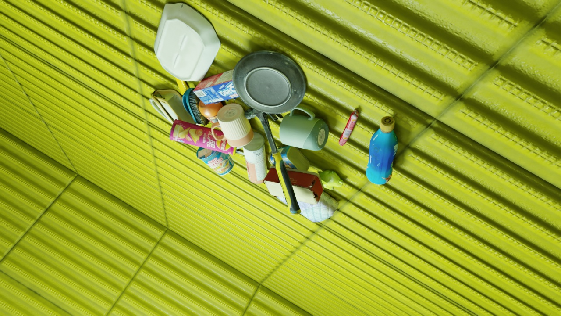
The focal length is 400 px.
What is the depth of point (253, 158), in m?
1.269
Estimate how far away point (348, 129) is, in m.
0.975
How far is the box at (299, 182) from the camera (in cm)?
119.8
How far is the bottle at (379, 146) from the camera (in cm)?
94.8
